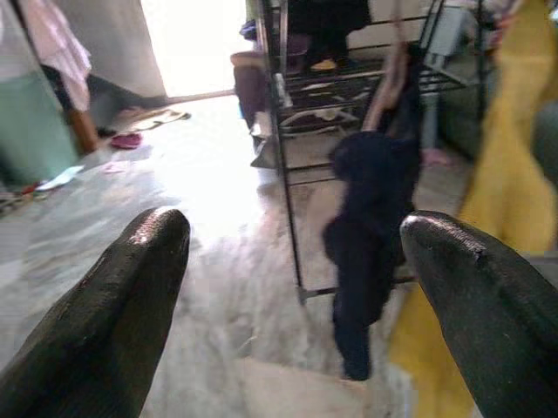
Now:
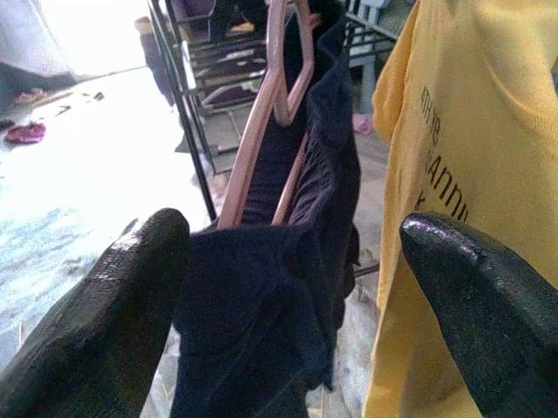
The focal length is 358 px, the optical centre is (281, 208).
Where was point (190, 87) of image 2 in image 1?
[288, 105]
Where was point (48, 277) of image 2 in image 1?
hidden
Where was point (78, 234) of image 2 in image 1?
hidden
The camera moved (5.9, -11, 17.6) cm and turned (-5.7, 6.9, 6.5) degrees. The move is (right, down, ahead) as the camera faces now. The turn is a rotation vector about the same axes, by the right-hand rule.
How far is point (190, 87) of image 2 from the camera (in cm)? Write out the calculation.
Match in image 1: (288, 105)
Lens distortion: small
Corrected for the turn = (288, 105) rotated by (5.7, -6.9, -6.5) degrees = (230, 67)
Disparity in x = 230 - 190 = 40 px
Pixels from centre = 230 - 281 = -51 px
Depth = (focal length × move right - pixels from centre × move ahead) / disparity = (358 × 5.9 - (-51) × 17.6) / 40 = (2112.2 - (-897.6)) / 40 = 3009.8 / 40 = 75.2 cm
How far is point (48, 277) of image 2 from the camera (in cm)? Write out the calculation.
Match in image 1: hidden, so can't triangulate
Depth by eye ≈ 110.8 cm
